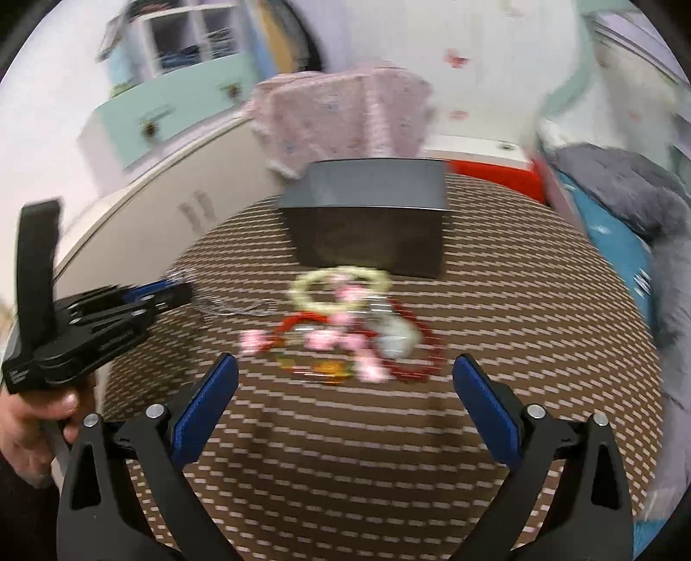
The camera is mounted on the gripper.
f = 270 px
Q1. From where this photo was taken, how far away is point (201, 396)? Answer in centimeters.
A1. around 7.6 cm

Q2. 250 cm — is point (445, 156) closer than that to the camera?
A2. yes

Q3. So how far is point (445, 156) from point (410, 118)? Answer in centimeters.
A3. around 26.4 cm

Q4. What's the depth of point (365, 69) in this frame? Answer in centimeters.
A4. around 87.2 cm

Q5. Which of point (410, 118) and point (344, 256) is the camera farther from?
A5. point (410, 118)

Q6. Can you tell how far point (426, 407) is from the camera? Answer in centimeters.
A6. around 14.5 cm

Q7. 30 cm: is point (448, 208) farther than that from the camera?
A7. no

